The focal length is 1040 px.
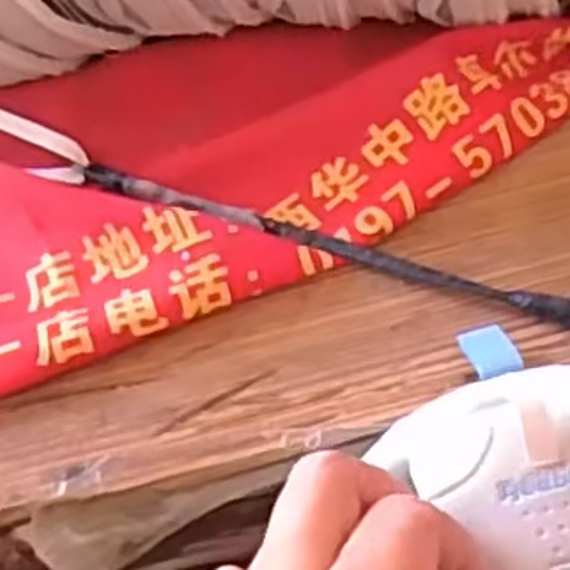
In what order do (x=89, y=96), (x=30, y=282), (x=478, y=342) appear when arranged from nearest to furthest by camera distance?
(x=478, y=342), (x=30, y=282), (x=89, y=96)

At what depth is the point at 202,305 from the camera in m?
0.400

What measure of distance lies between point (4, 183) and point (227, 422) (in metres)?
0.136

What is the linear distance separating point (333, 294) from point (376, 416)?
55 mm

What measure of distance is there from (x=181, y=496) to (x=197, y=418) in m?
0.029

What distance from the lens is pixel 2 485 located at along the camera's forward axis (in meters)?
0.376

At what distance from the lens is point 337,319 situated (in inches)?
15.77

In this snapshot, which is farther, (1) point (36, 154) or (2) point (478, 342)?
(1) point (36, 154)

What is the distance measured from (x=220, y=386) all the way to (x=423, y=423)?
8.4 centimetres

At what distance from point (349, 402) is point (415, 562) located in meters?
0.116

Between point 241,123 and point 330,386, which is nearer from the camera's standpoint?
point 330,386

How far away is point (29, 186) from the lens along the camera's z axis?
1.394 feet

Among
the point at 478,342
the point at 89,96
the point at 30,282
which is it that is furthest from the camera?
the point at 89,96

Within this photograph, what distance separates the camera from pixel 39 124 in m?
0.457

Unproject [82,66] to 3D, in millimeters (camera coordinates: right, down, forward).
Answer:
(-87, -94, 463)

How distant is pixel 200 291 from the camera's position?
0.400 m

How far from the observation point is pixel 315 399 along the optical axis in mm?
383

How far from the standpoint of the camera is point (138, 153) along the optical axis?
0.445m

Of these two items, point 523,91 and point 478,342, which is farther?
point 523,91

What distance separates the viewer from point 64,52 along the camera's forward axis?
0.446m

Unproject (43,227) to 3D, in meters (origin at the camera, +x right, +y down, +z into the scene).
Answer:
(-0.094, -0.022, 0.419)

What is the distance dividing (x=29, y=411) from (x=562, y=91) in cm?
25.3

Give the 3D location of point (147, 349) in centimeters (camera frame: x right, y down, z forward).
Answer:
(-5.1, 2.4, 39.6)
